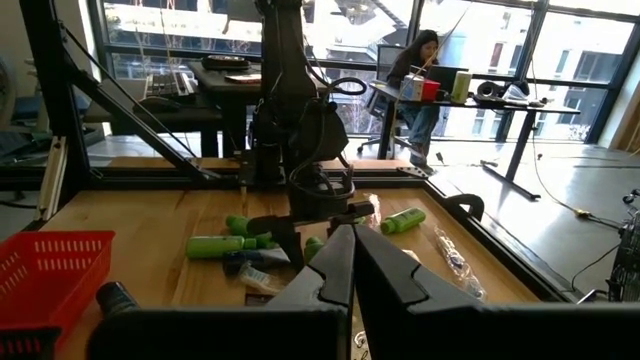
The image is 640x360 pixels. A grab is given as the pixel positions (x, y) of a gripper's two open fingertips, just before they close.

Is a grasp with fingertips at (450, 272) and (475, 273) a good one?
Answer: Yes

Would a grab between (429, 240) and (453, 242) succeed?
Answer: No

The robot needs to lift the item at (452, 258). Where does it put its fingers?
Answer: [[439, 265], [477, 268]]

